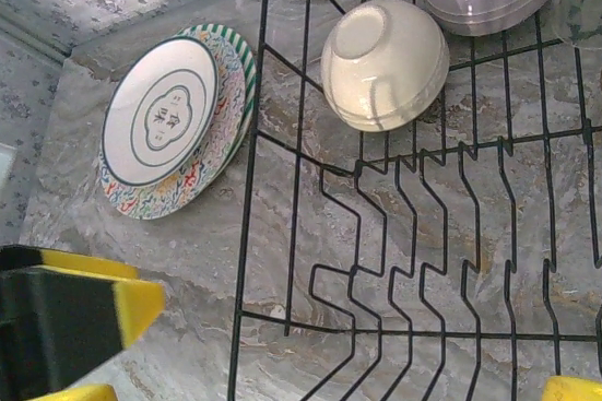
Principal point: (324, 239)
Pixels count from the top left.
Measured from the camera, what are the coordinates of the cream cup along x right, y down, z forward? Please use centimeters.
(4.8, -13.9, 33.4)
